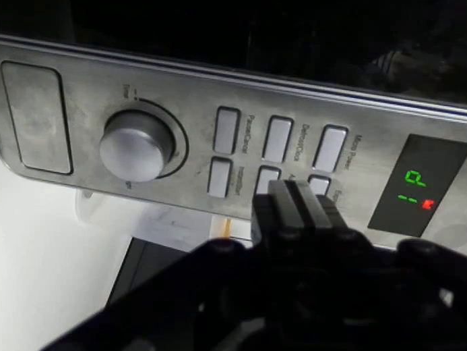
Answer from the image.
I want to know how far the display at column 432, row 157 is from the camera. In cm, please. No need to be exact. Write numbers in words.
nineteen centimetres
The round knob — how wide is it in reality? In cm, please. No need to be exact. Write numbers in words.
three centimetres
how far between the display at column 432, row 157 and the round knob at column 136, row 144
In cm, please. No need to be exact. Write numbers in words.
twelve centimetres
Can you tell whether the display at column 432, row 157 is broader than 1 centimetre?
yes
